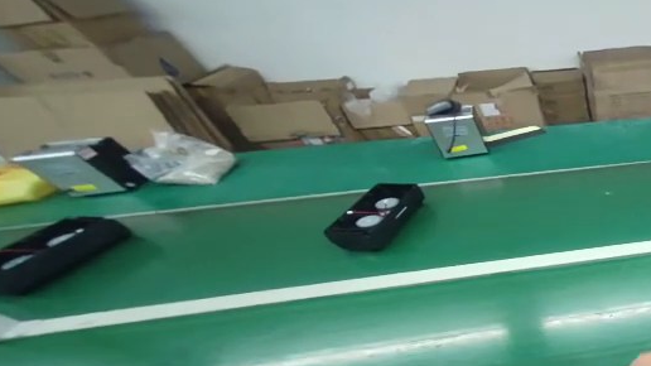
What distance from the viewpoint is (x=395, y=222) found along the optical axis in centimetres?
99.7

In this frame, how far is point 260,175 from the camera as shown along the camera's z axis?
167.5 cm

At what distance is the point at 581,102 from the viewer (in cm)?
284.2

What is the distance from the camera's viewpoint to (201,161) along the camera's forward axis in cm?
170.4

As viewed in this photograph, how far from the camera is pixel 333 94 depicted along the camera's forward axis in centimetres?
378.5

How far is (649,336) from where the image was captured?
18.83 inches

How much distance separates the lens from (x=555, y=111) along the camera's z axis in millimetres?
3077

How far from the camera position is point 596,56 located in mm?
2443

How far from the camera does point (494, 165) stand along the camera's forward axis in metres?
1.23
